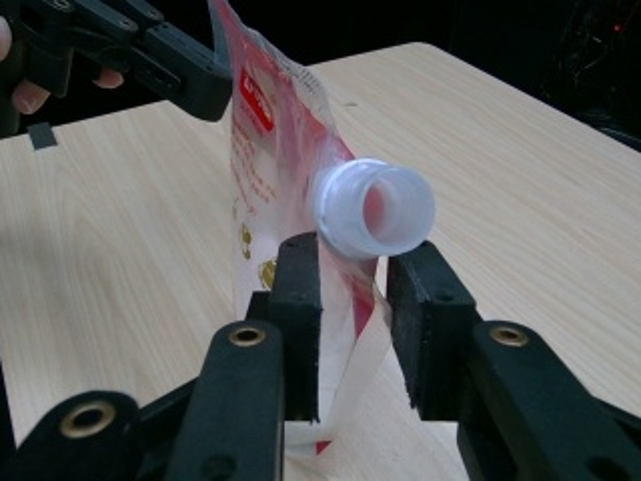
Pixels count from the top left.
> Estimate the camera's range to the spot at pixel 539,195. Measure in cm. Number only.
40.6
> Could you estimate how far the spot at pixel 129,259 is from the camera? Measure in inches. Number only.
12.8
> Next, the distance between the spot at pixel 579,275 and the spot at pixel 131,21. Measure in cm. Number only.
34.3
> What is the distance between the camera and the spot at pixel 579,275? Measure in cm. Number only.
33.8
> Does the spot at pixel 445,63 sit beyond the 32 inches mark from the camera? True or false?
false
